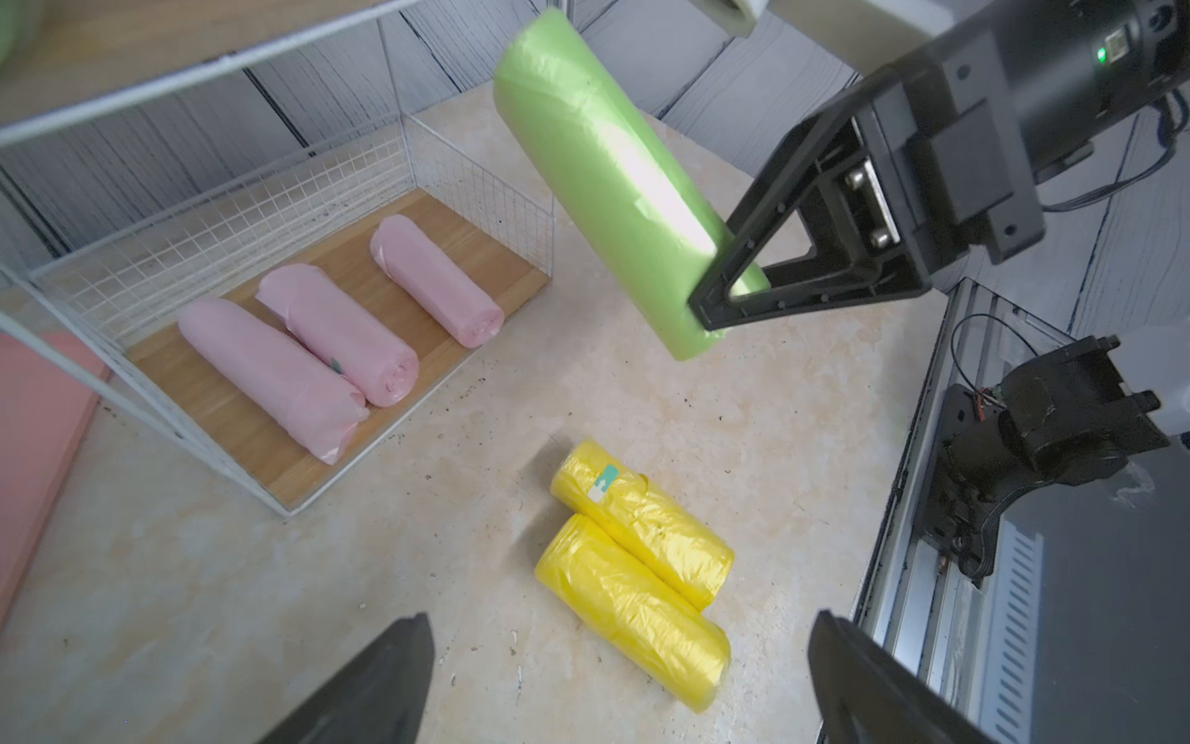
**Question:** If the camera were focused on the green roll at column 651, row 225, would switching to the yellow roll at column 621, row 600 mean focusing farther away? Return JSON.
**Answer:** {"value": "yes"}

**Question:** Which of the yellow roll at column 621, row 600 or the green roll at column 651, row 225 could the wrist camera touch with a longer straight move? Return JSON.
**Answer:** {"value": "the yellow roll"}

